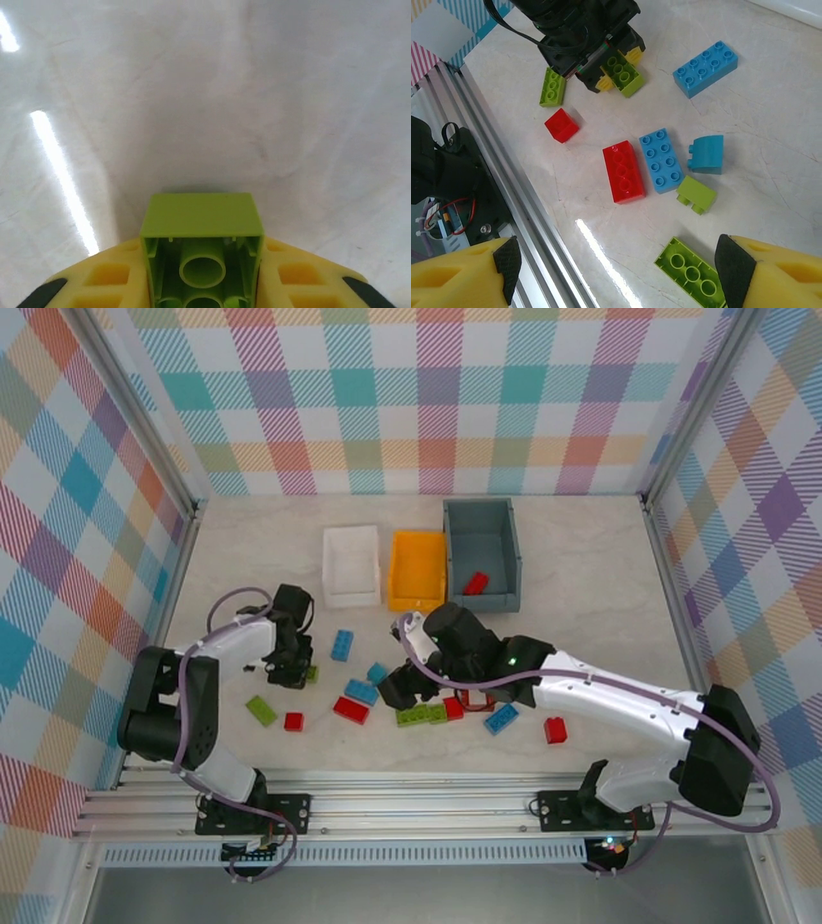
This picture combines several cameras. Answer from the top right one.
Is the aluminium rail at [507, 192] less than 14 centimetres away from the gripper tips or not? No
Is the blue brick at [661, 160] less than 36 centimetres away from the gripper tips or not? Yes
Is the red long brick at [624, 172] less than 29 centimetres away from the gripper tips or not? Yes
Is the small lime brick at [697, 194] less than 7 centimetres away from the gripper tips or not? No
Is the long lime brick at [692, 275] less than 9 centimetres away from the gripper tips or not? No
